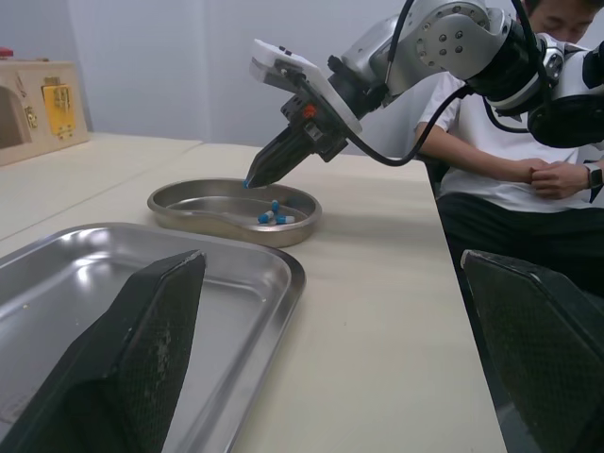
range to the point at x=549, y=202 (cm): 104.8
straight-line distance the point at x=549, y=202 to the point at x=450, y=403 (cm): 107.0
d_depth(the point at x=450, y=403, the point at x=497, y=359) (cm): 10.8
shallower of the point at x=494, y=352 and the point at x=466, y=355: point at x=494, y=352
